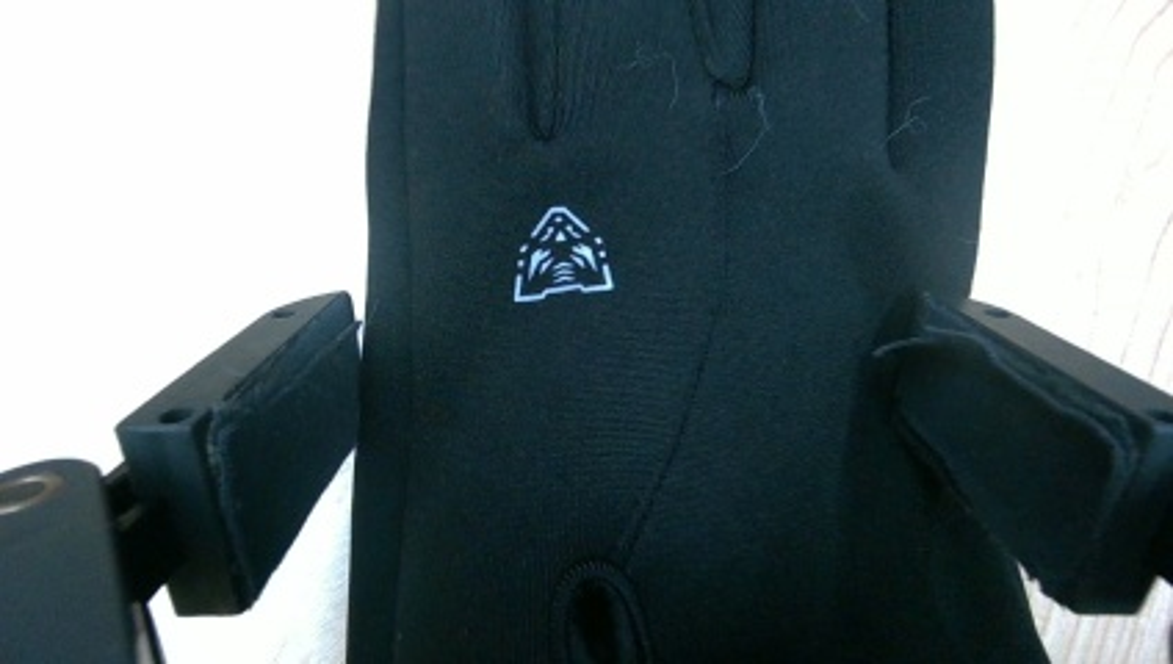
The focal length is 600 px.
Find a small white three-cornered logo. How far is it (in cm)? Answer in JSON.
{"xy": [562, 255], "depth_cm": 9.7}
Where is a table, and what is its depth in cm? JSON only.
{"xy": [153, 167], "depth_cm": 11.8}
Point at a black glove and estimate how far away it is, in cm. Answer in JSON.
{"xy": [665, 361], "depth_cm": 9.2}
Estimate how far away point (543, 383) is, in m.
0.093
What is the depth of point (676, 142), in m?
0.101
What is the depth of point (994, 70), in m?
0.115
